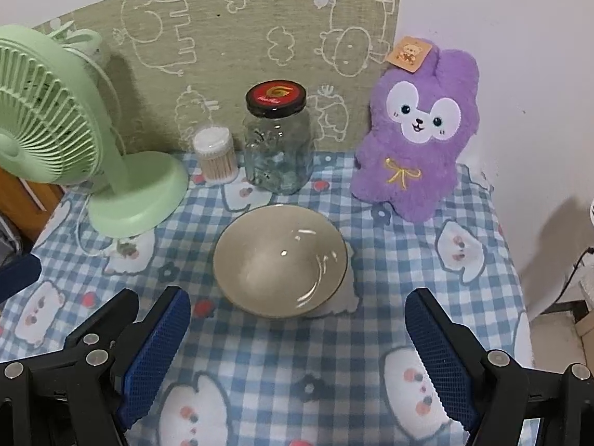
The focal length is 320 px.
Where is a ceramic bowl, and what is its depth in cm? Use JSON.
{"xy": [280, 261], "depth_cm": 34.1}
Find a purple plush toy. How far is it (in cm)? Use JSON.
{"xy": [424, 115], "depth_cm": 33.2}
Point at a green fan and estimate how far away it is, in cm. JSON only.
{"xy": [35, 108], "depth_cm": 19.9}
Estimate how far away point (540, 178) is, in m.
0.480
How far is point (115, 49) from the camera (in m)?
0.378
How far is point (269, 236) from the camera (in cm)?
34.0
